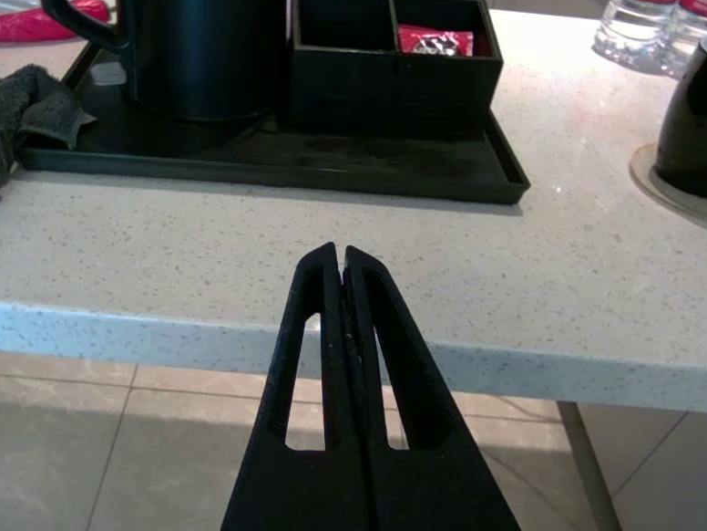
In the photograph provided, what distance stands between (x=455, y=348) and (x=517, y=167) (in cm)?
18.5

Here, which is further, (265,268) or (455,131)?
(455,131)

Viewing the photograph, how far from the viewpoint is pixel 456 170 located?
467 mm

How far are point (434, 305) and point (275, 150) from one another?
184mm

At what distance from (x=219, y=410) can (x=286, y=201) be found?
980mm

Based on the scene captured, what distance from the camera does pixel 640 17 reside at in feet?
2.23

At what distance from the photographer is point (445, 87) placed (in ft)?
1.59

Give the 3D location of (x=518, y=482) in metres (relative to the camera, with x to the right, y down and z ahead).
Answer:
(0.341, 0.455, 1.270)

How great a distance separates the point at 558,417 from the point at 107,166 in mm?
1270

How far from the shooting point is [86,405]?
124.0 centimetres

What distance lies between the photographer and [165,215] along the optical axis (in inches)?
14.56

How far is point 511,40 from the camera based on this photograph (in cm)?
70.5

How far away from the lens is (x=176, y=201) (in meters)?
0.38

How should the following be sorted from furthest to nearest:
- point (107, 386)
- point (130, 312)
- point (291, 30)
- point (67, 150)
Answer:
1. point (107, 386)
2. point (291, 30)
3. point (67, 150)
4. point (130, 312)

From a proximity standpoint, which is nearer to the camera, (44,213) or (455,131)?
(44,213)

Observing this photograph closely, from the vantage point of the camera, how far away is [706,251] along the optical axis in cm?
43.5

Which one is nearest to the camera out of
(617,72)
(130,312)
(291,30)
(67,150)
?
(130,312)

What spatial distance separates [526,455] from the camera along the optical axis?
132.0cm

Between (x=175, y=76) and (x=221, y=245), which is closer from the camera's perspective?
(x=221, y=245)

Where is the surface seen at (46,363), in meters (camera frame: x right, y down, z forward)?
(-0.716, 0.226, 1.301)

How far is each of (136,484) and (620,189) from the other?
1.04 metres

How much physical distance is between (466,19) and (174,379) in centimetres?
104.5

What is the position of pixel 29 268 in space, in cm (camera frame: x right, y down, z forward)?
(-17.9, 0.1, 31.1)
